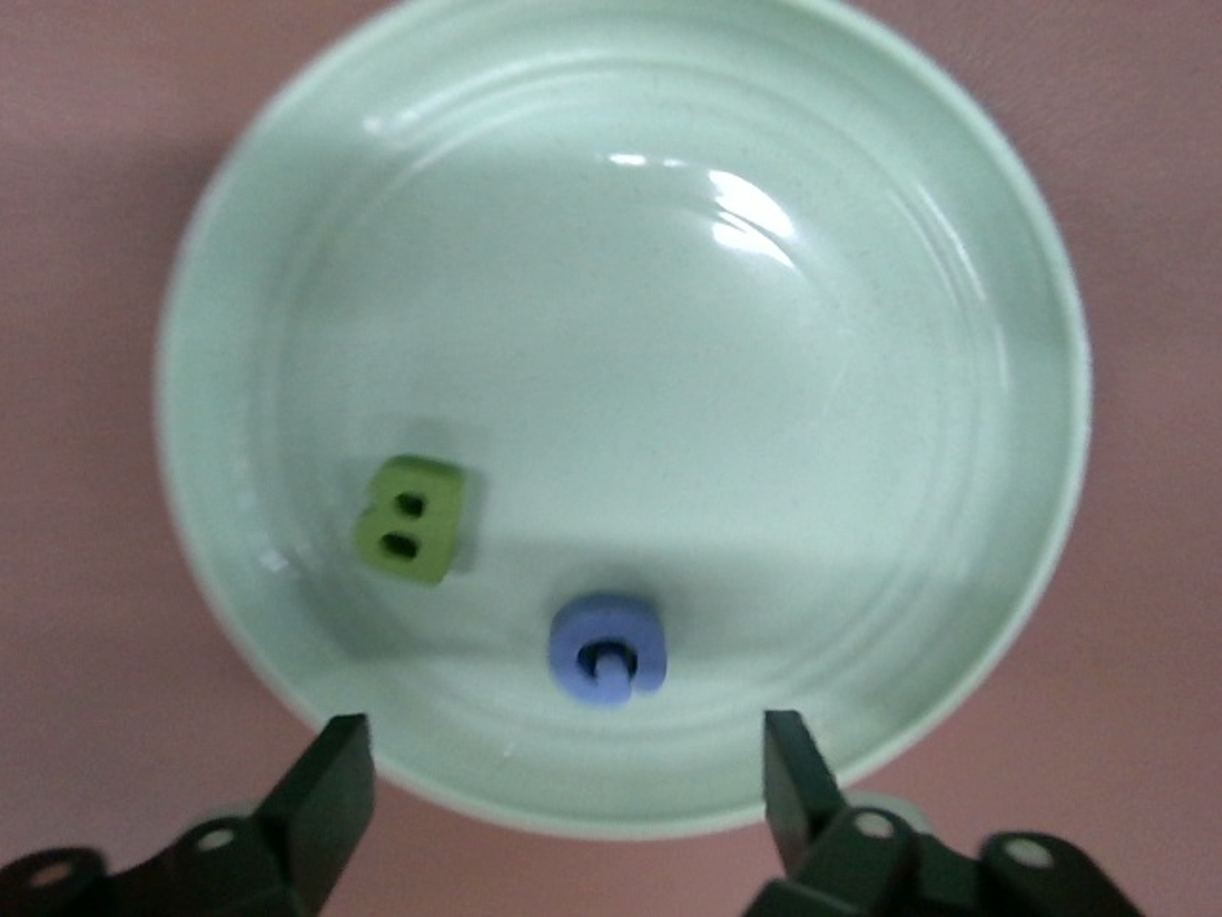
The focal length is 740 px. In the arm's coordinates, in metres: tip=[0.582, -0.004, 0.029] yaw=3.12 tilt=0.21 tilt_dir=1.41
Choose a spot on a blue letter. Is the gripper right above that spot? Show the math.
Blue letter: pixel (610, 648)
Where the gripper would land: (576, 650)
Offset right in the picture ≈ 0.009 m
Offset up in the picture ≈ -0.002 m
Picture right, in the arm's axes = (cos(yaw), sin(yaw)) = (cos(3.12), sin(3.12)) = (-1.000, 0.022)
Picture up, in the arm's axes = (-sin(yaw), cos(yaw)) = (-0.022, -1.000)
Move = offset right · picture right + offset up · picture up = 0.009 · (-1.000, 0.022) + (-0.002) · (-0.022, -1.000) = (-0.009, 0.002) m
New position = tip + move = (0.582, -0.004) + (-0.009, 0.002) = (0.573, -0.002) m
Distance to move = √((-0.009)² + 0.002²) = 0.009 m
Lined up (within 0.02 m)? 0.009 < 0.02, so yes
